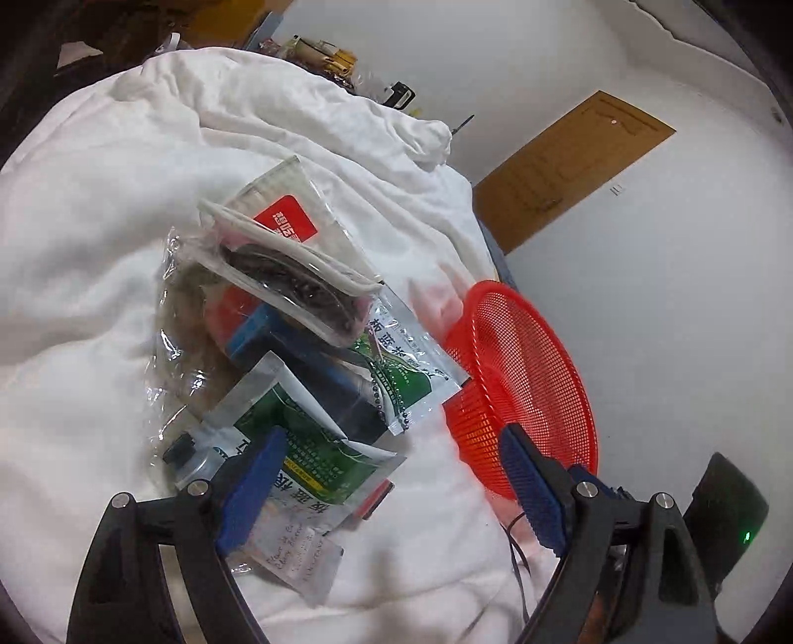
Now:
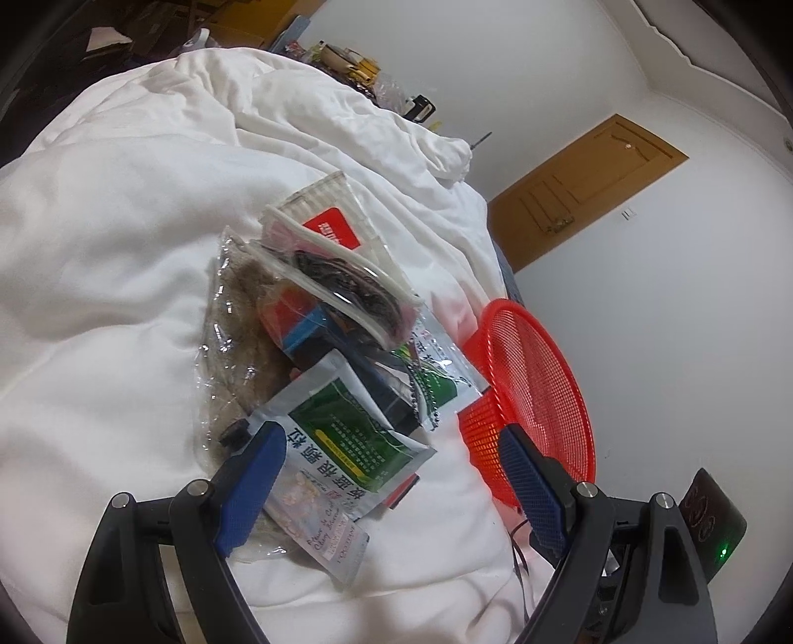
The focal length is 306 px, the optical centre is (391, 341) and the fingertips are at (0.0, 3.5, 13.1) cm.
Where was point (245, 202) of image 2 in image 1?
[196, 201]
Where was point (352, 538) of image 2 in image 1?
[321, 553]
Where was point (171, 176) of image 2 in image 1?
[118, 183]
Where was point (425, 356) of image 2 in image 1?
[395, 349]
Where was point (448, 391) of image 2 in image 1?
[419, 387]
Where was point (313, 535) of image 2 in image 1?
[272, 554]
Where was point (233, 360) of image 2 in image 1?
[181, 368]
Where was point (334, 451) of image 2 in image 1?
[287, 463]
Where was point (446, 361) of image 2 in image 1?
[419, 353]
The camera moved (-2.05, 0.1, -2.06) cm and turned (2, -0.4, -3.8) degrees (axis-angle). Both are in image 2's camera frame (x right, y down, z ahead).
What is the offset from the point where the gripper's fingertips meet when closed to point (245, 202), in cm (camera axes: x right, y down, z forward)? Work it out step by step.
Match in image 1: (196, 201)
Lens distortion: too large to triangulate
Depth ≈ 18.4 cm
Right of the camera ≈ -10.5 cm
Down from the camera ≈ -9.9 cm
From the fingertips = (right, down, depth) - fingertips = (-10.5, -9.9, 18.4) - (0.0, 3.5, 13.1) = (-10.5, -13.4, 5.3) cm
Between the fingers? no
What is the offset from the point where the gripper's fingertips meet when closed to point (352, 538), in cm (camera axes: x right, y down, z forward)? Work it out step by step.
Match in image 1: (321, 553)
Lens distortion: too large to triangulate
Depth ≈ 14.2 cm
Right of the camera ≈ -2.2 cm
Down from the camera ≈ 10.9 cm
From the fingertips = (right, down, depth) - fingertips = (-2.2, 10.9, 14.2) - (0.0, 3.5, 13.1) = (-2.2, 7.4, 1.1) cm
Between the fingers? no
